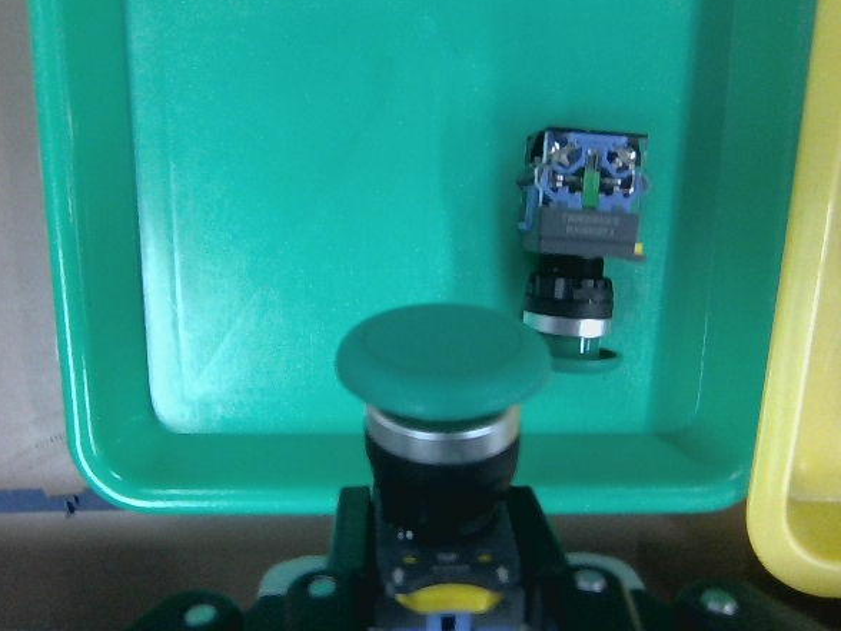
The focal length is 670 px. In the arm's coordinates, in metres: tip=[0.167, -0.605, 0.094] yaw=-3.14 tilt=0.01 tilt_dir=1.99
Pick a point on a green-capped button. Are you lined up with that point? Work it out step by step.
Green-capped button: at (426, 362)
Where the gripper would land: (435, 527)
Gap right in the picture ≈ -0.003 m
Gap up in the picture ≈ 0.048 m
Picture right, in the arm's axes = (cos(yaw), sin(yaw)) = (cos(-3.14), sin(-3.14)) = (-1.000, -0.002)
Picture up, in the arm's axes = (-sin(yaw), cos(yaw)) = (0.002, -1.000)
Move = gap right * picture right + gap up * picture up = -0.003 * (-1.000, -0.002) + 0.048 * (0.002, -1.000) = (0.003, -0.048) m
Target = tip + move = (0.167, -0.605) + (0.003, -0.048) = (0.170, -0.653) m
Distance to move = sqrt(0.003^2 + (-0.048)^2) = 0.048 m
Lined up (within 0.02 m)? 0.048 >= 0.02, so no
